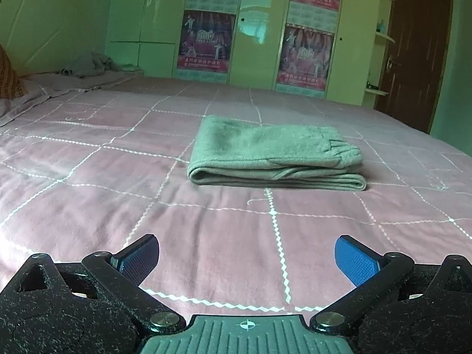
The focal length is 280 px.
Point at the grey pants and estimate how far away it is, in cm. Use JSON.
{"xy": [278, 154], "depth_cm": 47.2}
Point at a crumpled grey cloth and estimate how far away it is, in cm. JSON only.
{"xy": [89, 66], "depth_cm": 138.7}
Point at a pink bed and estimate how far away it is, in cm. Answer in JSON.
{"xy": [97, 196], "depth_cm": 33.3}
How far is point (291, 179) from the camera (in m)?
0.453
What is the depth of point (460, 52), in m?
2.396
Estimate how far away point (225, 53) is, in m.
2.149
